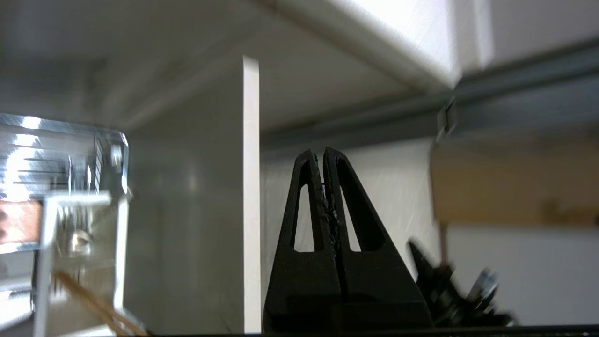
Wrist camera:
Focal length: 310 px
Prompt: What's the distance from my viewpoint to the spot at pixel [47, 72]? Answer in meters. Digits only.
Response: 0.429

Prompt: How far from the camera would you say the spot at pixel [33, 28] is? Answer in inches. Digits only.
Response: 13.3

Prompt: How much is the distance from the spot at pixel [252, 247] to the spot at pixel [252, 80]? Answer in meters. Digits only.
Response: 0.165

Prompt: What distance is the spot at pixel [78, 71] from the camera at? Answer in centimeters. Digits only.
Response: 43.1

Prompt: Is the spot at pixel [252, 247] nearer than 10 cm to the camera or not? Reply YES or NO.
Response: NO

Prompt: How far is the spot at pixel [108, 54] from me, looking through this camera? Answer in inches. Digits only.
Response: 15.6

